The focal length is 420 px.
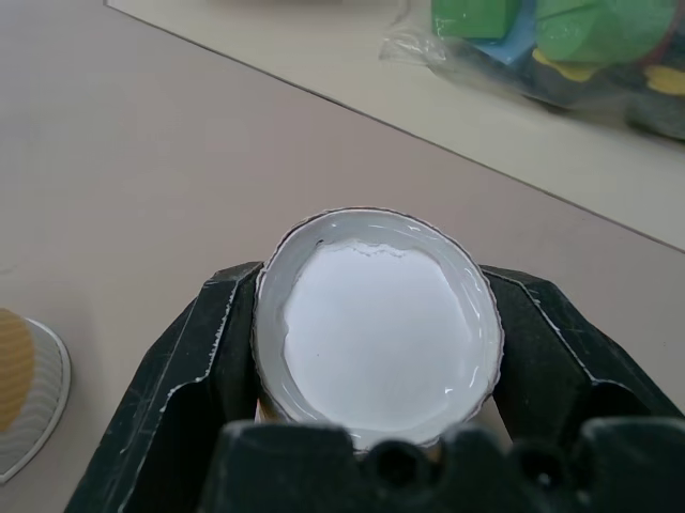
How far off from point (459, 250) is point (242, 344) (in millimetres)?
47

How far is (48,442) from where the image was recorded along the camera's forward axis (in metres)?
0.130

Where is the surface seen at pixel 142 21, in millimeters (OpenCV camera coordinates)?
(-148, -178, 318)

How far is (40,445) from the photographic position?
0.130 metres

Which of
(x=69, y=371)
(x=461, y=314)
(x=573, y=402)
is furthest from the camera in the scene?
(x=69, y=371)

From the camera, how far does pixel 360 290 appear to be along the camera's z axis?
0.284 ft

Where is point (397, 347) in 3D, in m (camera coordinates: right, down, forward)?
(0.011, 0.017, 0.079)

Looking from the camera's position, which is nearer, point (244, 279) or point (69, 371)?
point (244, 279)

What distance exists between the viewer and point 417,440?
0.228 ft

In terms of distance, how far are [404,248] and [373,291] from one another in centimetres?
1.3

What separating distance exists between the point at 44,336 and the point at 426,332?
14.1cm

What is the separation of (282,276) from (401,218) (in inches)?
1.12

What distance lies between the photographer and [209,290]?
3.04 inches

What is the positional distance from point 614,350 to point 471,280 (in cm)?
2.7

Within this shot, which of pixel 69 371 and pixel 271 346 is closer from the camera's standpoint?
pixel 271 346

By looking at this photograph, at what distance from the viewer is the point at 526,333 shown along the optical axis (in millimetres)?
74

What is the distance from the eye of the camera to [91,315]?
15.7cm

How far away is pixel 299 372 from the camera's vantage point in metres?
0.076

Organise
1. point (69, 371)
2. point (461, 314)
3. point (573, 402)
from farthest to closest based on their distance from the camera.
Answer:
point (69, 371), point (461, 314), point (573, 402)

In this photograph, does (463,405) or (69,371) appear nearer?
(463,405)

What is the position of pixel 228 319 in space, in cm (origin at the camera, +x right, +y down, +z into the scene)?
(-1.8, 1.0, 6.9)

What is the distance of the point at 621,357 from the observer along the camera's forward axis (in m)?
0.062
